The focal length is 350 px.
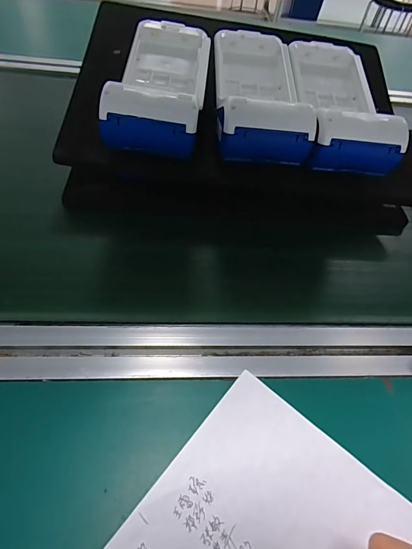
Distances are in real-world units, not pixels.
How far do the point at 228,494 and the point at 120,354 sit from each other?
0.117m

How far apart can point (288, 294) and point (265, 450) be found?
0.128 metres

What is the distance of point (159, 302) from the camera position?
277 mm

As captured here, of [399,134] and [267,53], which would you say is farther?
[267,53]

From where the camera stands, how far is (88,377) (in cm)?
23.1

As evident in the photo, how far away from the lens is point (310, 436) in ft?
0.716

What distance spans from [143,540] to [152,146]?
0.271 metres

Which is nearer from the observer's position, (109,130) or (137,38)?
(109,130)

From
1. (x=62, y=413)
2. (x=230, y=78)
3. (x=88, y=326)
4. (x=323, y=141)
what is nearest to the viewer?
(x=88, y=326)

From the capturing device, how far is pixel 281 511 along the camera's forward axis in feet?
0.638

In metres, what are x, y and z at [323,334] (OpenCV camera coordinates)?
(0.092, 0.047, 0.270)

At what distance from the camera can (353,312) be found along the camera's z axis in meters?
0.288

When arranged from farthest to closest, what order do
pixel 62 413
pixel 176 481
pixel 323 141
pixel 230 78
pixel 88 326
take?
pixel 62 413, pixel 230 78, pixel 323 141, pixel 88 326, pixel 176 481

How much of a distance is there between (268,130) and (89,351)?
22.3 cm

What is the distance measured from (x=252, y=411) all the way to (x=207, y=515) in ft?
0.203

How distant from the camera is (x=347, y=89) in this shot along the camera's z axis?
373 millimetres

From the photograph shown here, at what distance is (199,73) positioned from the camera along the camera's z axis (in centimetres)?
35.7

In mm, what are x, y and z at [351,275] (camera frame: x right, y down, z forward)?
(135, 1, 320)

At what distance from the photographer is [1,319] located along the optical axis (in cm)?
25.2

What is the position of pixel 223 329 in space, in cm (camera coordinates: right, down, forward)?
(1.3, 4.3, 26.6)

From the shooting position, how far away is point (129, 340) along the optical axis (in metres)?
0.254

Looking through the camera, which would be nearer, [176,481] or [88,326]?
[176,481]

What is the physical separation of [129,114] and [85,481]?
397 millimetres
